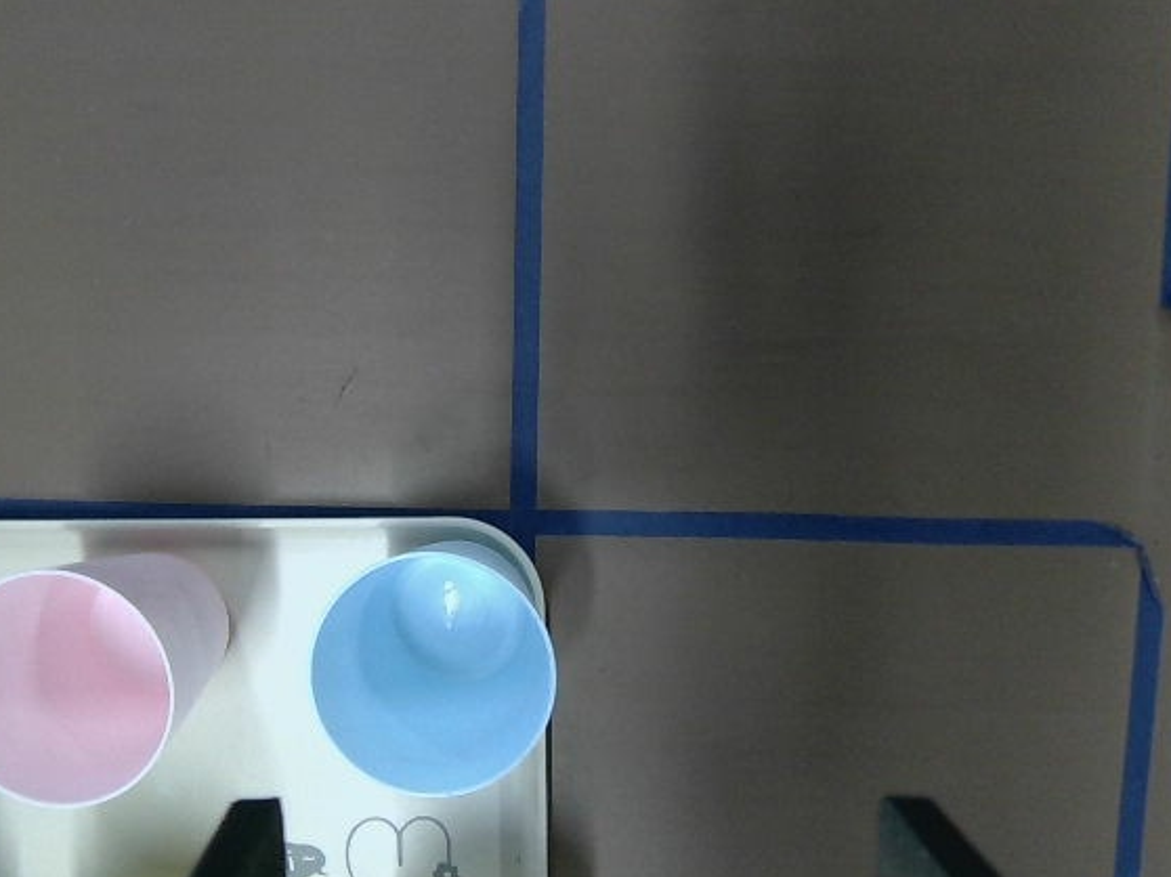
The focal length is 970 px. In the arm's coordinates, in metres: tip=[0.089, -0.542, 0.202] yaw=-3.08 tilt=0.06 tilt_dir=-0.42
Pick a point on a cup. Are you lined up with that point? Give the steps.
Cup: pixel (74, 668)
Where the gripper would land: (575, 574)
Error right in the picture ≈ -0.173 m
Error up in the picture ≈ -0.024 m
Picture right, in the arm's axes = (cos(yaw), sin(yaw)) = (cos(-3.08), sin(-3.08)) = (-0.998, -0.062)
Picture up, in the arm's axes = (-sin(yaw), cos(yaw)) = (0.062, -0.998)
Move = error right × picture right + error up × picture up = -0.173 × (-0.998, -0.062) + (-0.024) × (0.062, -0.998) = (0.171, 0.035) m
Goal = tip + move = (0.089, -0.542) + (0.171, 0.035) = (0.260, -0.507) m
Length of the move = √(0.171² + 0.035²) = 0.175 m
Lined up (within 0.02 m)? 0.175 ≥ 0.02, so no
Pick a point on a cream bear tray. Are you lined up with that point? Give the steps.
Cream bear tray: pixel (376, 857)
Where the gripper would land: (575, 574)
Error right in the picture ≈ -0.079 m
Error up in the picture ≈ -0.114 m
Picture right, in the arm's axes = (cos(yaw), sin(yaw)) = (cos(-3.08), sin(-3.08)) = (-0.998, -0.062)
Picture up, in the arm's axes = (-sin(yaw), cos(yaw)) = (0.062, -0.998)
Move = error right × picture right + error up × picture up = -0.079 × (-0.998, -0.062) + (-0.114) × (0.062, -0.998) = (0.072, 0.119) m
Goal = tip + move = (0.089, -0.542) + (0.072, 0.119) = (0.161, -0.423) m
Length of the move = √(0.072² + 0.119²) = 0.139 m
Lined up (within 0.02 m)? 0.139 ≥ 0.02, so no
